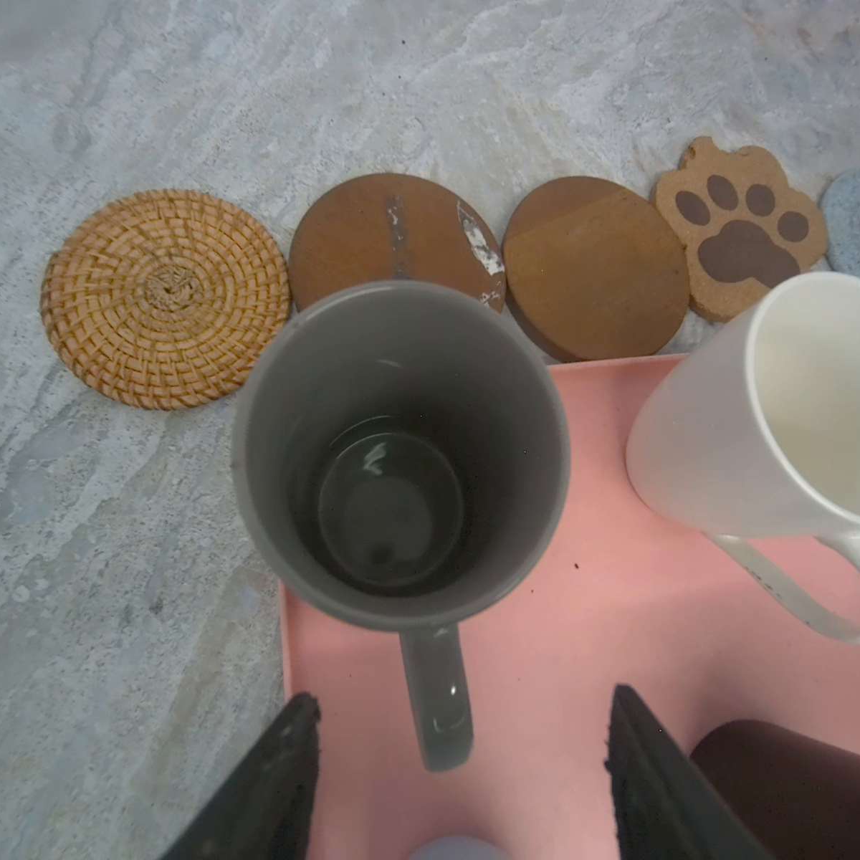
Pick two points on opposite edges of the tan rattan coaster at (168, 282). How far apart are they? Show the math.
Real span ~ 10.5 cm
Edges: (98, 390), (228, 203)
Span in the image = sqrt((228 - 98)**2 + (390 - 203)**2) = 228 px
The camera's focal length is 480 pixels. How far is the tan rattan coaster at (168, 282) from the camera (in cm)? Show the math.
Distance = focal length * real span / span in the image = 480 * 10.5 / 228 = 22.1 cm
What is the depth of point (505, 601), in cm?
22.2
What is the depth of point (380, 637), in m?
0.210
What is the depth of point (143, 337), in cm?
22.2
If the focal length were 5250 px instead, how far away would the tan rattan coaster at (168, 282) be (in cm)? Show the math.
Distance = focal length * real span / span in the image = 5250 * 10.5 / 228 = 241.8 cm
